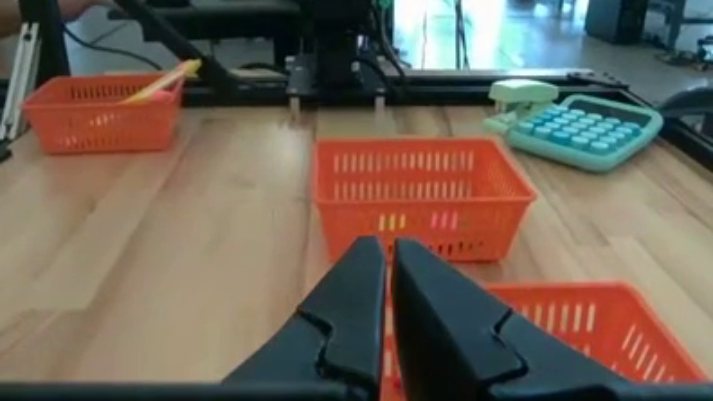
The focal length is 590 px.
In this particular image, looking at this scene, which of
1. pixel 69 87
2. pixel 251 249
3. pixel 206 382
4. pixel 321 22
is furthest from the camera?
pixel 321 22

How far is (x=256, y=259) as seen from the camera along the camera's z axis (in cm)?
42.5

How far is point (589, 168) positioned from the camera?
0.564m

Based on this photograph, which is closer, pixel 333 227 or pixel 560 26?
pixel 333 227

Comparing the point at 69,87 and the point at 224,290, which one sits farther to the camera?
the point at 69,87

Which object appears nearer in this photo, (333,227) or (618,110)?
(333,227)

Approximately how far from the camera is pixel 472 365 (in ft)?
0.213

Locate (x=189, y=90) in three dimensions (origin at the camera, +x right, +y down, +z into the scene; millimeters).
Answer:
(-213, -140, 735)

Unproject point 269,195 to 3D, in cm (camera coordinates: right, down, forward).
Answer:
(-7.8, -0.5, 51.8)

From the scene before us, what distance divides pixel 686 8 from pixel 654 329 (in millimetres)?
4582

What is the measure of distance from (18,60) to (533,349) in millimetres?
761

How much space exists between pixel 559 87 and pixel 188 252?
0.536 m

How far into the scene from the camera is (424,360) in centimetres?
8.3

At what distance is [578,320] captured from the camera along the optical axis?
31.1 centimetres

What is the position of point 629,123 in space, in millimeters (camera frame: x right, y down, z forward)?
(288, -83, 625)

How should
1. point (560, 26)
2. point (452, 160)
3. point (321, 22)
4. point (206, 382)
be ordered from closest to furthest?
point (206, 382)
point (452, 160)
point (321, 22)
point (560, 26)

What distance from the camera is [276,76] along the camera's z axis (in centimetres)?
78.5

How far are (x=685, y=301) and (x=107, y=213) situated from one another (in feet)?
1.425

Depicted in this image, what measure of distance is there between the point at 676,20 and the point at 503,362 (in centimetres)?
469.4

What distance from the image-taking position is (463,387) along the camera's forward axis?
2.66 inches

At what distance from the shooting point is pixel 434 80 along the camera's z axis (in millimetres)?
778

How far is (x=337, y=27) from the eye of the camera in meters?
0.706

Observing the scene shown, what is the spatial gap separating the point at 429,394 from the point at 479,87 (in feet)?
2.357
